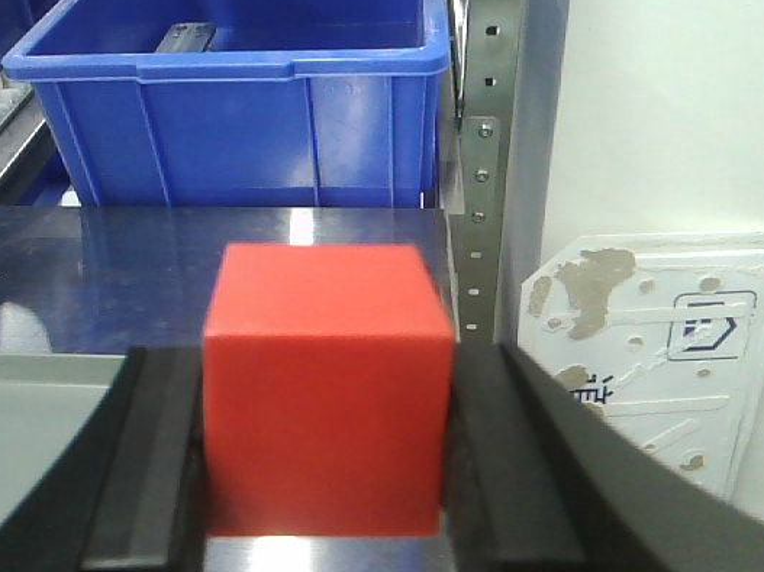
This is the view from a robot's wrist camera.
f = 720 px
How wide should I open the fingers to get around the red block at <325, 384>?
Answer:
Around 3.2 centimeters
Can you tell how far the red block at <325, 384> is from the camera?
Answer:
Around 9.4 centimeters
